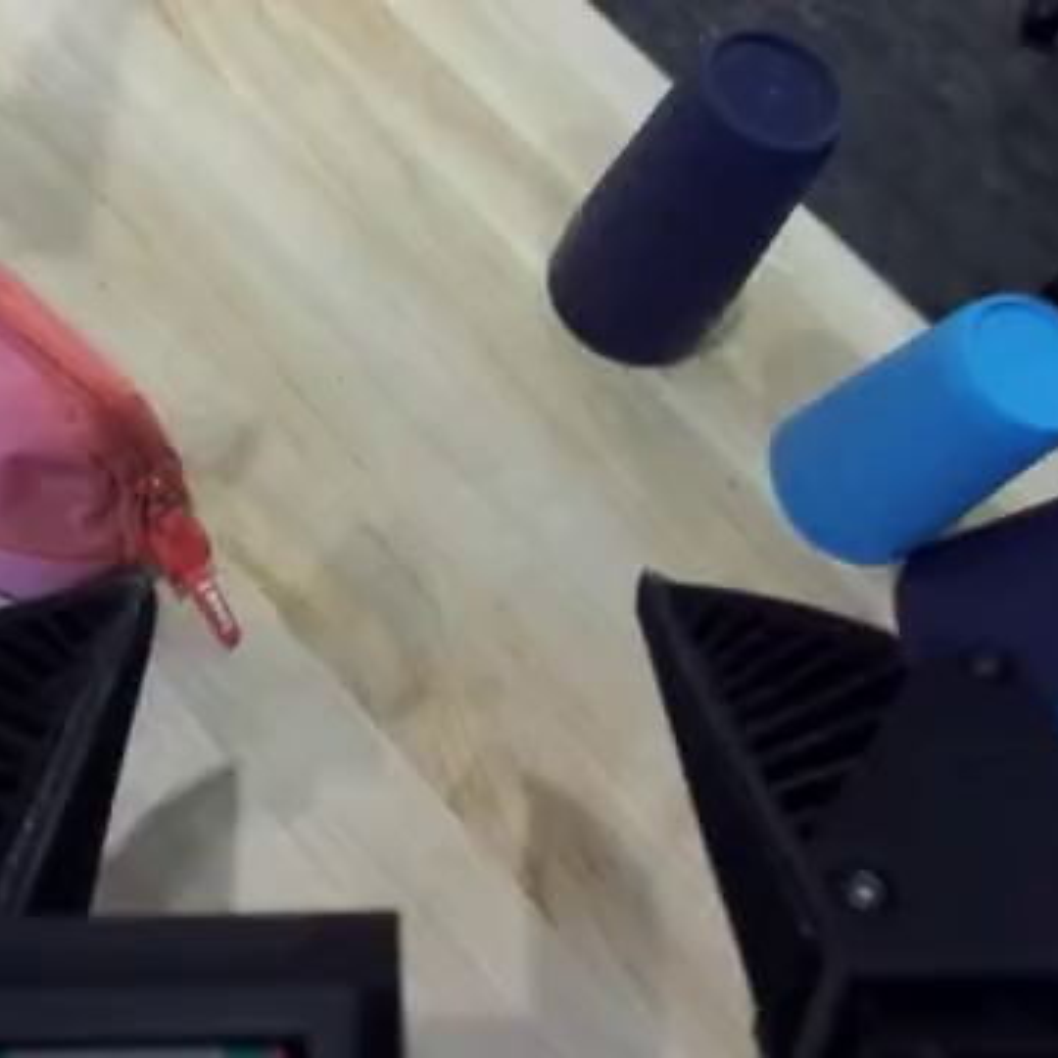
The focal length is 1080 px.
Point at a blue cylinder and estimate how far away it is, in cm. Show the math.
Pixel: (909, 442)
Edge pixels: (888, 352), (982, 498)
Apparent size = √((982 - 888)² + (498 - 352)²) = 174 px
Real size ≈ 6.1 cm
Depth = focal length × real size / apparent size = 1080 × 6.1 / 174 = 37.9 cm
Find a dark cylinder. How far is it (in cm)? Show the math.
Pixel: (686, 207)
Edge pixels: (625, 150), (764, 243)
Apparent size = √((764 - 625)² + (243 - 150)²) = 167 px
Real size ≈ 6.0 cm
Depth = focal length × real size / apparent size = 1080 × 6.0 / 167 = 38.8 cm
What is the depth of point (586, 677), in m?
0.397
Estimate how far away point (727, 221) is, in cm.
37.2
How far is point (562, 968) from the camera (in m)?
0.359
